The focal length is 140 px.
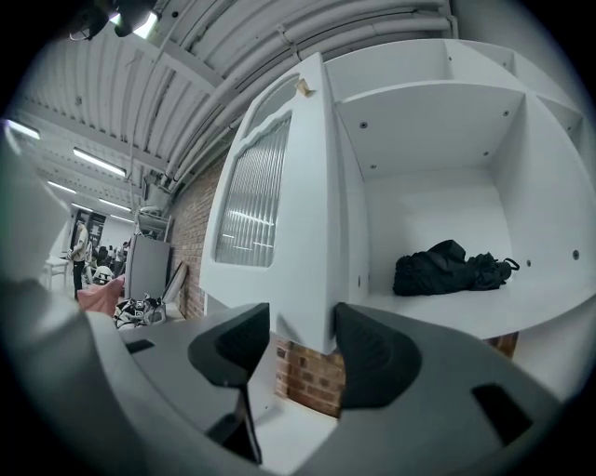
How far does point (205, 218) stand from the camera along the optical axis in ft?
3.71

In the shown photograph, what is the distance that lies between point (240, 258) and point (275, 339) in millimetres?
488

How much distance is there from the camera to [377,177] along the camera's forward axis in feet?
1.14

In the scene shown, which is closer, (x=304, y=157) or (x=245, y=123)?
(x=304, y=157)

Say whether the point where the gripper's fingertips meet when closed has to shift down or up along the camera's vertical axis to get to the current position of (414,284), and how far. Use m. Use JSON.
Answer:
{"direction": "down", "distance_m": 0.037}

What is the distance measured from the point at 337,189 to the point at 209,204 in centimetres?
136.3

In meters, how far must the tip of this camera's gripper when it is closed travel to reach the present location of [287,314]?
0.02

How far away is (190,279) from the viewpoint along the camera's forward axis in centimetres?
106.5

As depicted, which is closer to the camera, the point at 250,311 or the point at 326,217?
the point at 250,311

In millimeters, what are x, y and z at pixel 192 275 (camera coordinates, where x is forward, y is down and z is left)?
(1055, 376, 967)

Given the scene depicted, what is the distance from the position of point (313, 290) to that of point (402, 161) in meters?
0.37

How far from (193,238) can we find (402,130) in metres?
1.64

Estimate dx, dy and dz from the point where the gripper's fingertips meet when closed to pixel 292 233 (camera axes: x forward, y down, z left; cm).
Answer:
(1.5, -5.3, -0.1)

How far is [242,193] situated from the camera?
242 mm

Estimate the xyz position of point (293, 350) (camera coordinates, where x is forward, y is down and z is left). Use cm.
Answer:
(43.6, 43.8, 2.4)

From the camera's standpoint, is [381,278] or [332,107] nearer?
[332,107]

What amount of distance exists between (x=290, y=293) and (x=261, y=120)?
0.41 metres

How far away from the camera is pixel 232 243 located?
22.4 centimetres

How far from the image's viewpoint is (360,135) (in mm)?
235

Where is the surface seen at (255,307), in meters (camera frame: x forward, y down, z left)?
(0.089, 0.051, 0.031)

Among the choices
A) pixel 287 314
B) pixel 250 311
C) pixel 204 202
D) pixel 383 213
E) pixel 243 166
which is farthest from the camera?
pixel 204 202

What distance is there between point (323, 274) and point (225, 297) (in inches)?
4.99

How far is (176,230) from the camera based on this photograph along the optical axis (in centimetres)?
175.0

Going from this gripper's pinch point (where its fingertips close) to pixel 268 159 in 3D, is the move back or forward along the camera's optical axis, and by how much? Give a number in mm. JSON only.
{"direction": "forward", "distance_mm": 114}

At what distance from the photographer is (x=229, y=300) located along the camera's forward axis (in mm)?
146

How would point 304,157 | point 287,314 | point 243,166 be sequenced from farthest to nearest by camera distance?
point 243,166
point 304,157
point 287,314

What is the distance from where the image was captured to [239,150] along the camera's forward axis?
0.29 meters
